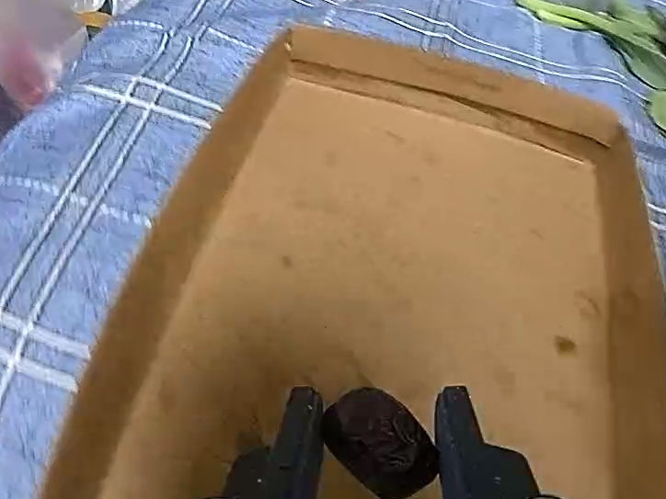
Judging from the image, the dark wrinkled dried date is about 2.6 cm long.
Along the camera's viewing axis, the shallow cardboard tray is 27.0 cm out.
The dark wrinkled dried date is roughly 1.7 cm across.
